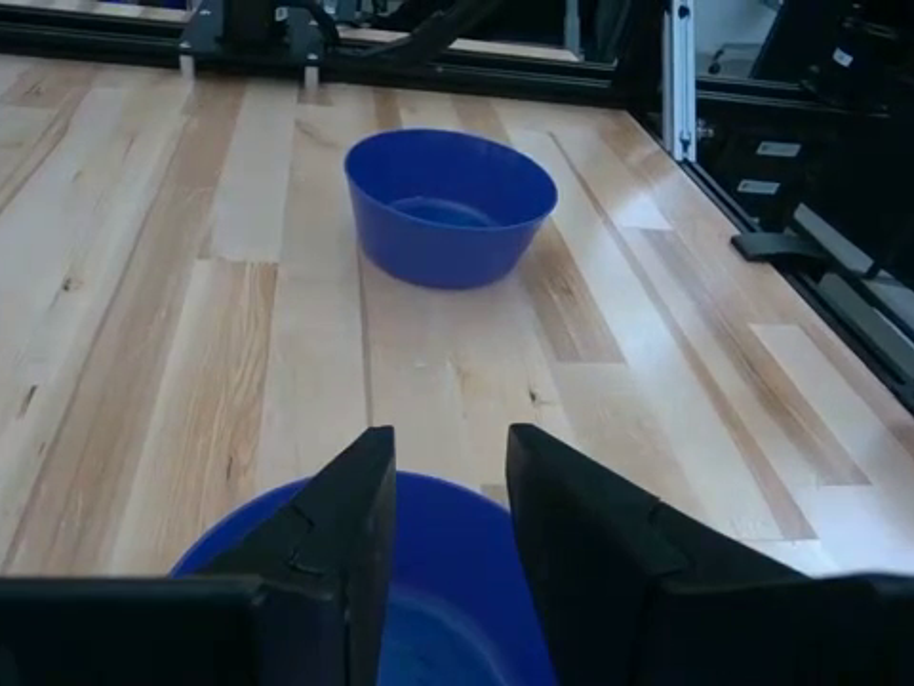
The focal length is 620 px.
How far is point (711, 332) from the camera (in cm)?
34.1
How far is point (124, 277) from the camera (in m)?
0.32
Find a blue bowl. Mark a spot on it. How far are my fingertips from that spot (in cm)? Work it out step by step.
Where the fingertips would meet: pixel (457, 456), depth ≈ 11.0 cm
Blue bowl: pixel (454, 197), depth ≈ 40.5 cm
Forward = object depth - fingertip depth = 40.5 - 11.0 = 29.5 cm
Right of the fingertips ≈ 2.5 cm
Down from the fingertips ≈ -11.8 cm
Distance = sqrt(forward^2 + right^2 + down^2) = sqrt(29.5^2 + 2.5^2 + (-11.8)^2) = 31.9 cm
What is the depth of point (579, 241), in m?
0.40
